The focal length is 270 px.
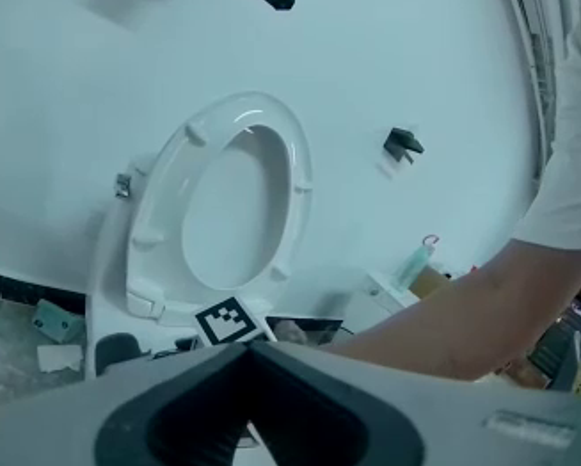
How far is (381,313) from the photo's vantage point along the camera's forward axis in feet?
3.826

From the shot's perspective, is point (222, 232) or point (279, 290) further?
point (279, 290)

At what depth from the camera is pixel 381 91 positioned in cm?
99.1

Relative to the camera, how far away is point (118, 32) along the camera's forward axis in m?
0.458

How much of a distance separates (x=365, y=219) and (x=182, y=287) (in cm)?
104.6

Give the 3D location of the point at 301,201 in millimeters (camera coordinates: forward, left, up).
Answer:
(578, -24, 67)

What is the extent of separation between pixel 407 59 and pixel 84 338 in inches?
62.16

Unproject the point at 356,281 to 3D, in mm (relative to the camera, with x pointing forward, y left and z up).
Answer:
(1534, -376, -278)

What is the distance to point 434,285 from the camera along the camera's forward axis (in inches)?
67.01

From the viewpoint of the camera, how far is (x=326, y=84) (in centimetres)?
84.9

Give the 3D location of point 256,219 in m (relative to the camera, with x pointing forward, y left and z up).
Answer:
(0.558, 0.070, 0.028)

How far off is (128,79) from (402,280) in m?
1.422

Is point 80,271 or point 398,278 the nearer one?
point 80,271

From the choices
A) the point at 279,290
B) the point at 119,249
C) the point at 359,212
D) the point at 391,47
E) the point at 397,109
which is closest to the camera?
the point at 119,249

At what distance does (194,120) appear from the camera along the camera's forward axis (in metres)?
0.390

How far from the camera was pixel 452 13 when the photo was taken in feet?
3.276

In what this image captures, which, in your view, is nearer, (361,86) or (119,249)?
(119,249)

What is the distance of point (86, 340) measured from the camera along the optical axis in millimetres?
642

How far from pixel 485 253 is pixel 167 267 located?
342.5 centimetres

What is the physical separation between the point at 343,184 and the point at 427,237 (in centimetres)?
97.3

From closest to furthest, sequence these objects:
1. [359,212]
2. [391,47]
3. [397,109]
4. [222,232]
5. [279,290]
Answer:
[222,232], [279,290], [391,47], [397,109], [359,212]

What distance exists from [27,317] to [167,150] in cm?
74.5

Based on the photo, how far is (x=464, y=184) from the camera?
1.744 m
